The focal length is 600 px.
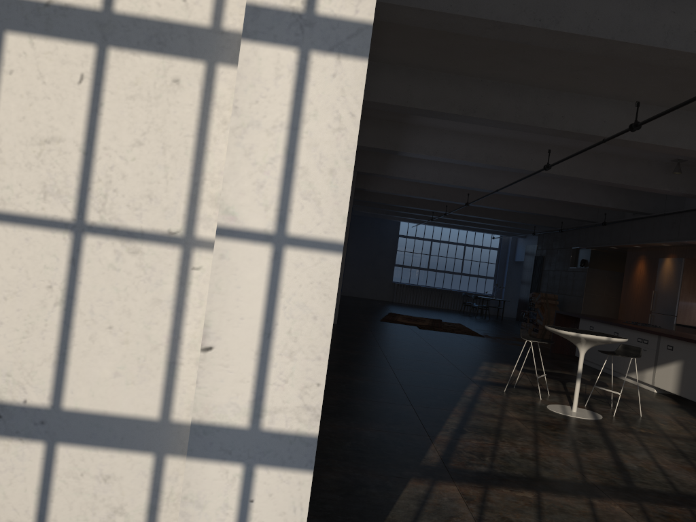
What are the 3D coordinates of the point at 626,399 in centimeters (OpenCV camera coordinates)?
(356, 176, 847)

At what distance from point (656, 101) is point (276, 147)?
23.9ft

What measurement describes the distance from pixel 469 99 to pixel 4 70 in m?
6.48

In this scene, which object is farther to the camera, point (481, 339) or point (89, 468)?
point (481, 339)

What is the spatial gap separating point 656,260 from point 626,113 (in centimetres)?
699

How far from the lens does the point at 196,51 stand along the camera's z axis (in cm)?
201

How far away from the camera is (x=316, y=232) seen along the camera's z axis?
1915 millimetres

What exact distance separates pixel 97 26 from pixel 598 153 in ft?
33.7

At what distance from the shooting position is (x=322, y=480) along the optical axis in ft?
12.3

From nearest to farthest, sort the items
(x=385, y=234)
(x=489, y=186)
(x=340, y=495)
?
(x=340, y=495) < (x=489, y=186) < (x=385, y=234)

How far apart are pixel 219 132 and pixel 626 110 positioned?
23.7 ft

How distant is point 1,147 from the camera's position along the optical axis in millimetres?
1977

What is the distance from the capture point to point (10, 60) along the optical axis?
197 cm

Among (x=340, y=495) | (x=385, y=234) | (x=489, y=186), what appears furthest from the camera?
(x=385, y=234)

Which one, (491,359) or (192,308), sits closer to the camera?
(192,308)

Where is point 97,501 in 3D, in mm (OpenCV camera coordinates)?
(-925, 764, 2018)

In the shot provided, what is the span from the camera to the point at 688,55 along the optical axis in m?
5.03

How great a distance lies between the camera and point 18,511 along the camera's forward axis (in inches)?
78.7

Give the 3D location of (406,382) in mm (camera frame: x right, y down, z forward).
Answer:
(416, 1351, 7520)

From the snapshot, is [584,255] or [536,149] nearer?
[536,149]

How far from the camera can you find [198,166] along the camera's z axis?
202cm

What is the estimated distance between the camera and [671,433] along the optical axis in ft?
21.6

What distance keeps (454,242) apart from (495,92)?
63.5ft
